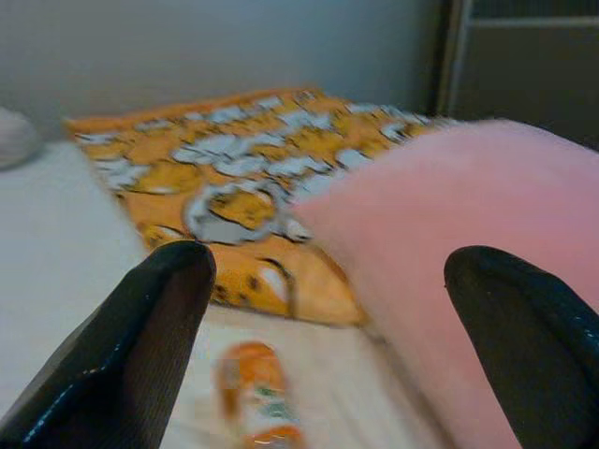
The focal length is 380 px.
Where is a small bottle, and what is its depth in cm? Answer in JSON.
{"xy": [250, 379], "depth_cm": 28.9}
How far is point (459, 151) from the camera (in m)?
0.321
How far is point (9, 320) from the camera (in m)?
0.411
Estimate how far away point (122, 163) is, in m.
0.777
